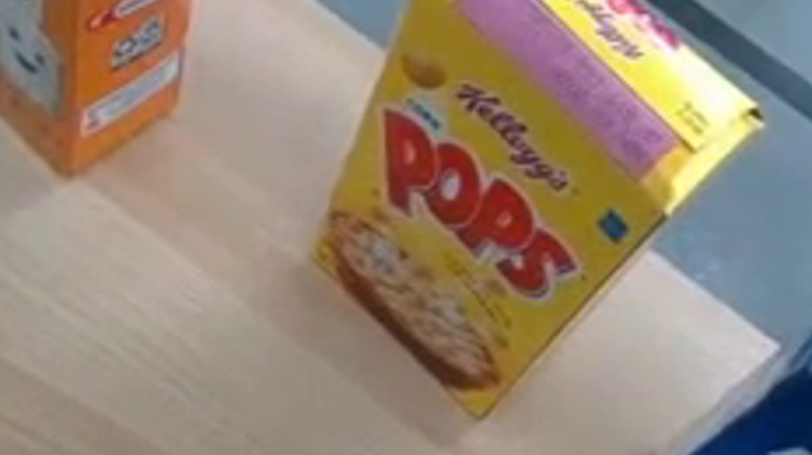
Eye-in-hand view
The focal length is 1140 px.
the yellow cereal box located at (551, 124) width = 2.8 inches.
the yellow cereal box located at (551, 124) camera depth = 9.5 inches.
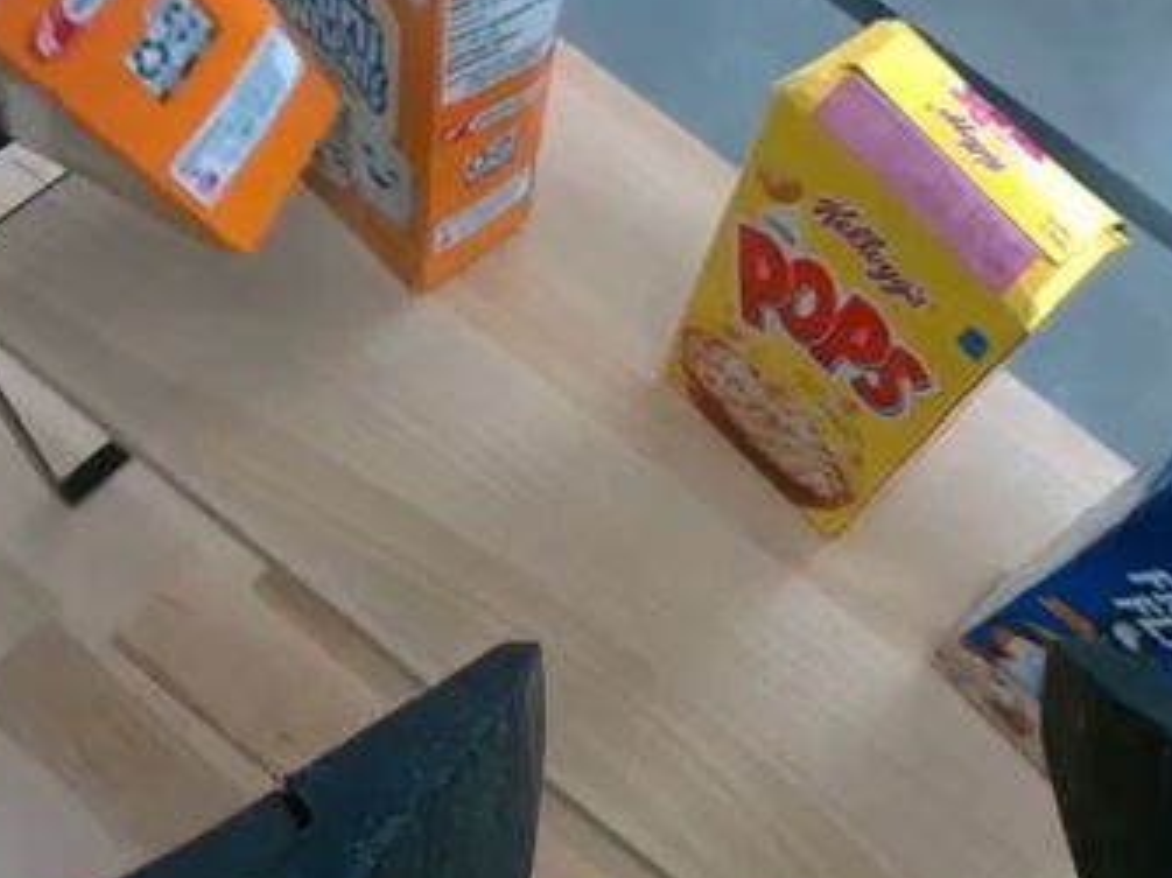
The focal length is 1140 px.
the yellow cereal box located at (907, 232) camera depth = 9.3 inches.
